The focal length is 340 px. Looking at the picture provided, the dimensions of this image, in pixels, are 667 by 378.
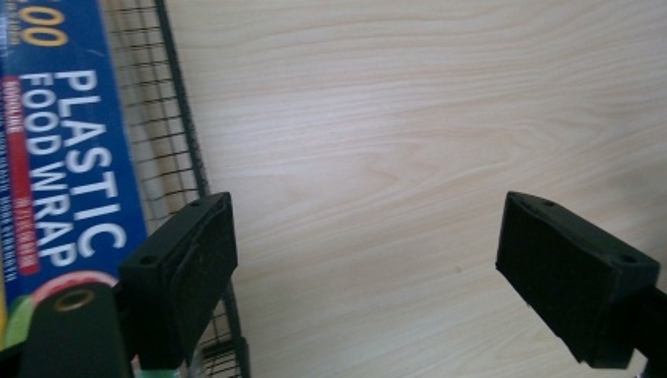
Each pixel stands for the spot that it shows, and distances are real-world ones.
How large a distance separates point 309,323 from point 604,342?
0.209 m

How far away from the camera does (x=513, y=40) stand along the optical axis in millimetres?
321

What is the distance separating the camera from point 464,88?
302 millimetres

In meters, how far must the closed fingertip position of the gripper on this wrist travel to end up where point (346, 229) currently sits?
0.151

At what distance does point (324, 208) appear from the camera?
0.260 meters

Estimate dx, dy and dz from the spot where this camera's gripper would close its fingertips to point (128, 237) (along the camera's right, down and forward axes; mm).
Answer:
(-86, 10, 13)

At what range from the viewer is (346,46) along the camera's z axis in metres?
0.274

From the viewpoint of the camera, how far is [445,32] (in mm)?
301

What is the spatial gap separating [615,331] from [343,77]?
24.1cm

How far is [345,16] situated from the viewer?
0.905 feet

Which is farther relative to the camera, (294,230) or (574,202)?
(574,202)

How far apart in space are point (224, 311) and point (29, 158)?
0.476ft

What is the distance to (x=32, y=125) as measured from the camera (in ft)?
0.426

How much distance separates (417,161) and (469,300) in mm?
125

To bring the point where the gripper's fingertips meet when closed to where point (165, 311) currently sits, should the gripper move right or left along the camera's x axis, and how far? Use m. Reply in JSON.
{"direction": "left", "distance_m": 0.042}

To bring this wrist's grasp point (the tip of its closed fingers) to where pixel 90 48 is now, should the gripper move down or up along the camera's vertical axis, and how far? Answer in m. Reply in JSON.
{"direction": "up", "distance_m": 0.069}

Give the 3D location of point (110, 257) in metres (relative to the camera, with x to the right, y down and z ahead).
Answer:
(-0.081, 0.025, 0.123)

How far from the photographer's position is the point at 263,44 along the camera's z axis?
0.841ft

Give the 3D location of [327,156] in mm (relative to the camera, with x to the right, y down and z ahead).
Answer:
(-4, -25, 264)

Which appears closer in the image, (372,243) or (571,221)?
(571,221)

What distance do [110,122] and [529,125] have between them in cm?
32.9

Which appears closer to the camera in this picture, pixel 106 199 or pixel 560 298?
pixel 560 298

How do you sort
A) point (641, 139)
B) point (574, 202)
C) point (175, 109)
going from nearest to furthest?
point (175, 109), point (574, 202), point (641, 139)

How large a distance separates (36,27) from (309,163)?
0.540ft

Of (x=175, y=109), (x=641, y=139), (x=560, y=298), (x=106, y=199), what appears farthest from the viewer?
(x=641, y=139)

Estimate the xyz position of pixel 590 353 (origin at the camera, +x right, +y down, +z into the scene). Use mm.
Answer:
(52, 33, 68)

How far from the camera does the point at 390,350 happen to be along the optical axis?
10.45 inches
